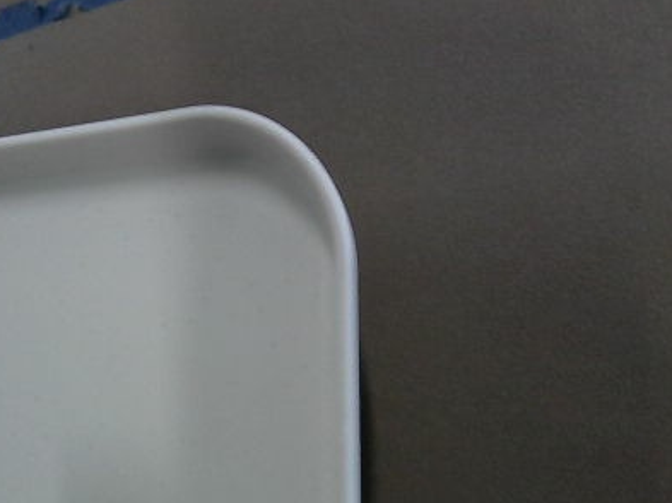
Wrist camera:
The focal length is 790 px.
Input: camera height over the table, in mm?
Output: 188 millimetres.
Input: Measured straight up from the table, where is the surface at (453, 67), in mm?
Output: 0 millimetres.
